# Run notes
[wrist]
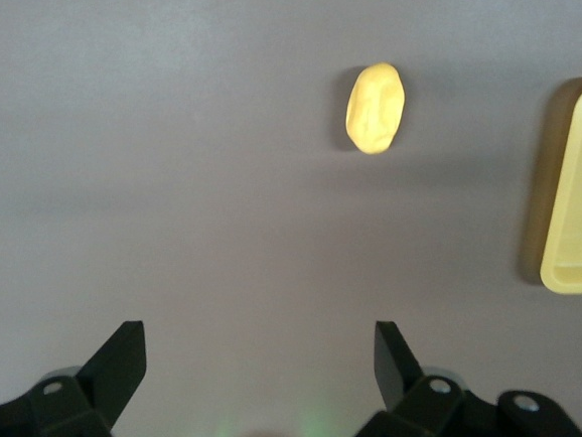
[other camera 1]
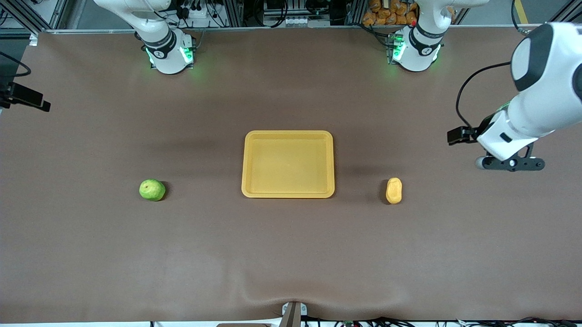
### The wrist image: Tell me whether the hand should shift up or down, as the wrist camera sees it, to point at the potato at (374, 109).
up

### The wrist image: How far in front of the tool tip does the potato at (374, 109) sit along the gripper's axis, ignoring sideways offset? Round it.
23 centimeters

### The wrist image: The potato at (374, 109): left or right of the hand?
right

